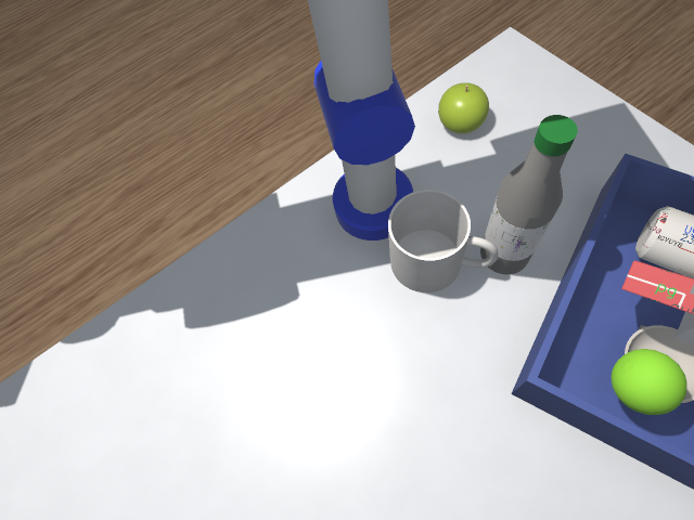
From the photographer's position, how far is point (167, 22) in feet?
5.964

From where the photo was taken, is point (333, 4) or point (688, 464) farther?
point (688, 464)

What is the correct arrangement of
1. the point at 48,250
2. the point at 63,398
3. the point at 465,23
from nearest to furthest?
the point at 63,398 → the point at 48,250 → the point at 465,23

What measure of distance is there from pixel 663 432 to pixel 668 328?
10.8cm

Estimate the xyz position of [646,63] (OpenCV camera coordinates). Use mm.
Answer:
(934, -613, 1479)

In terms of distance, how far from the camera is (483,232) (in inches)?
24.12

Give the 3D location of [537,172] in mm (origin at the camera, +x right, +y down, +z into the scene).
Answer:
(169, -78, 423)

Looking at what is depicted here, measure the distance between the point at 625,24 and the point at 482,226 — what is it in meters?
1.402

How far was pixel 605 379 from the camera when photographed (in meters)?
0.518

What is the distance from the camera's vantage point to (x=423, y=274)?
537 millimetres

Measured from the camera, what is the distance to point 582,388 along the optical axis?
20.33 inches

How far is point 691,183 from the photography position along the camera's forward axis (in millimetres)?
531

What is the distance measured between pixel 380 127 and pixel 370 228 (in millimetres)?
175

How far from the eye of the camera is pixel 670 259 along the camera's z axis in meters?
0.525

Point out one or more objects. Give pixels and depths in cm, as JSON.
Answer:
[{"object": "bottle", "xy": [529, 196], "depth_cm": 44.6}, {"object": "mug", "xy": [432, 236], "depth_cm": 61.4}]

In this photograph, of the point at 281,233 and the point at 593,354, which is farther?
the point at 281,233

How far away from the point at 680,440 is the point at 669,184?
280 mm

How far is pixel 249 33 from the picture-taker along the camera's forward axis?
174.0 cm
